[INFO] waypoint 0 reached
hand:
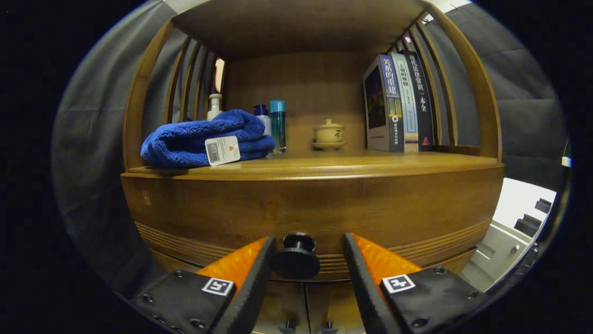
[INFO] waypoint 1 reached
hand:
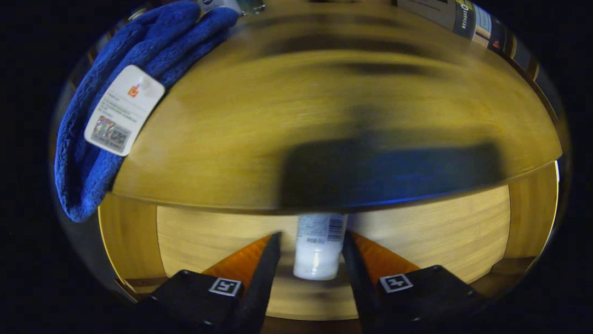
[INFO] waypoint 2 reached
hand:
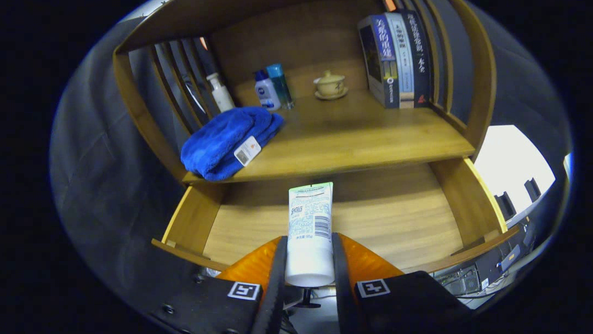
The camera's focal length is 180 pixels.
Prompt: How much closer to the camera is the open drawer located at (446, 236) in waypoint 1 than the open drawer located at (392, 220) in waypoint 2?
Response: 5.7 inches

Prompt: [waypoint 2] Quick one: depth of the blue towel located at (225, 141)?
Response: 10.5 inches

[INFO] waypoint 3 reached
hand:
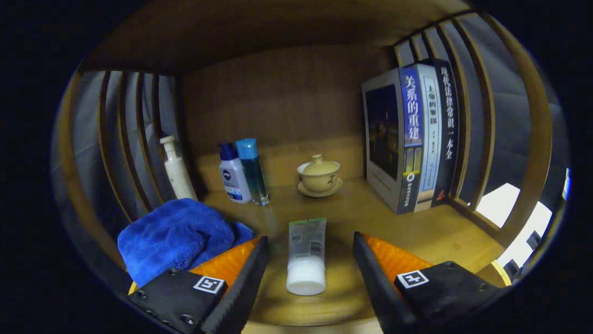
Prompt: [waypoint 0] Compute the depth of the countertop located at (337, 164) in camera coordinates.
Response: 6.5 inches

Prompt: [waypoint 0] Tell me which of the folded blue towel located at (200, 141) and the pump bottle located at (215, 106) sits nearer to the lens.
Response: the folded blue towel

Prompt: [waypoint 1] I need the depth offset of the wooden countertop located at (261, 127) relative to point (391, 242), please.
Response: -3.5 inches

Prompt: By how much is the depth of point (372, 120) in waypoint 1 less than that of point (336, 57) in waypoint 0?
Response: 16.6 inches

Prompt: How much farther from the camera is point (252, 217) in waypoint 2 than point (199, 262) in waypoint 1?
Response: 7.8 inches

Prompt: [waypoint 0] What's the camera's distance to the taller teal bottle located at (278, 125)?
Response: 16.6 inches

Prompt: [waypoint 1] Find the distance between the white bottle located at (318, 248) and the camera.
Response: 4.1 inches

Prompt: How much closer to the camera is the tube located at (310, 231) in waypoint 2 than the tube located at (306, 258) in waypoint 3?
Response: 1.2 inches

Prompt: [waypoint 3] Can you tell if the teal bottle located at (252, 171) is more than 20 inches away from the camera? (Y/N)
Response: N

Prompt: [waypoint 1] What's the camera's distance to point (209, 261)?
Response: 6.8 inches

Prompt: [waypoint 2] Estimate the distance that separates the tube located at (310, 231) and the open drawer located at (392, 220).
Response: 9.0 inches

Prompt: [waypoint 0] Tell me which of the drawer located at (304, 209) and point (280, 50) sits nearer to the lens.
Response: the drawer located at (304, 209)

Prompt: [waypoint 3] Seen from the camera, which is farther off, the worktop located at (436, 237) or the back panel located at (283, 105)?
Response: the back panel

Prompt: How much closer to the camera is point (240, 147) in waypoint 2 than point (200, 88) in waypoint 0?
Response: 3.7 inches

